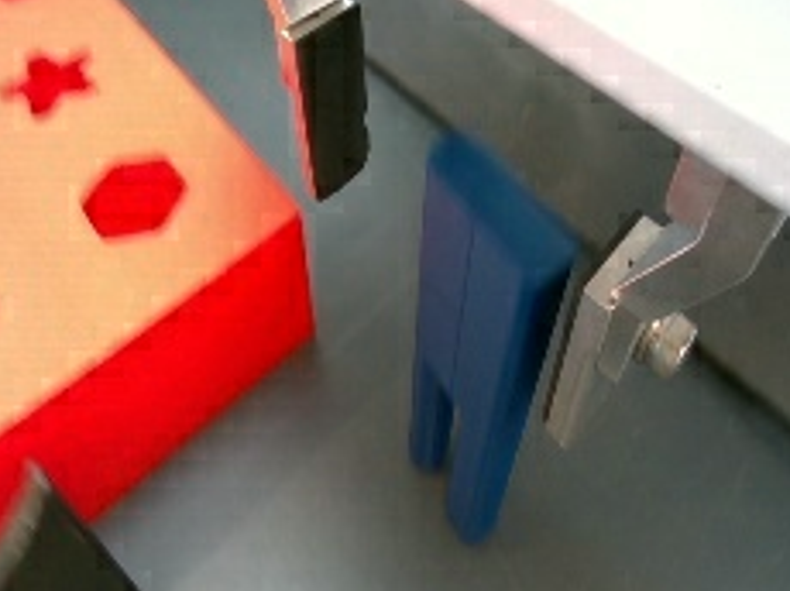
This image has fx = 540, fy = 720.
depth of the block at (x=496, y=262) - 0.113 meters
